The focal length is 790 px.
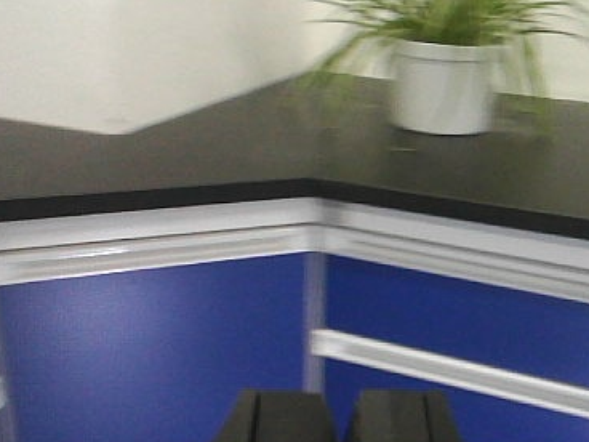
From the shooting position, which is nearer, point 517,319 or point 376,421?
point 376,421

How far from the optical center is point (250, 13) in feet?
4.502

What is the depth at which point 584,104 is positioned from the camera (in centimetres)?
141.8

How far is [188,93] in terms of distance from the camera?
1.218 meters

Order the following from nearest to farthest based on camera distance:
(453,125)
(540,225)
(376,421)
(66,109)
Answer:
(376,421), (540,225), (66,109), (453,125)

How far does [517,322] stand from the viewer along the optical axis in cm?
90.3

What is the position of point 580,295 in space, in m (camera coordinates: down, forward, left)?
(0.083, 0.864, -0.317)

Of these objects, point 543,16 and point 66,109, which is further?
point 543,16

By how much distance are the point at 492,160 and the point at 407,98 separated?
0.185 metres

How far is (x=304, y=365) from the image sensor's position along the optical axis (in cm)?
102.2

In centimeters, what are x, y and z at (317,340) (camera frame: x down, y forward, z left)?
(15.4, 101.6, -3.0)

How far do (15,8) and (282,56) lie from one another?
58.6cm

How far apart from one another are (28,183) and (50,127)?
25.0 cm

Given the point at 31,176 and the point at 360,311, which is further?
the point at 360,311

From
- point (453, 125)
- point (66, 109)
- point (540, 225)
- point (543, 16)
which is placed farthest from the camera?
point (543, 16)

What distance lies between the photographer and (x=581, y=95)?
144.9 centimetres

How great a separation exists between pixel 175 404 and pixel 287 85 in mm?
712

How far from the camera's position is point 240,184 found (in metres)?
0.900

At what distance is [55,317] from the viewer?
88.1cm

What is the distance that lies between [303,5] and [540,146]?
65.2cm

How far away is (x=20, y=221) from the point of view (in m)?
0.832

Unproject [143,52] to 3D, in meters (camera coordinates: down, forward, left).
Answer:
(-0.227, 1.097, 0.202)

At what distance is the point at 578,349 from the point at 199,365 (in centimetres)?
44.5
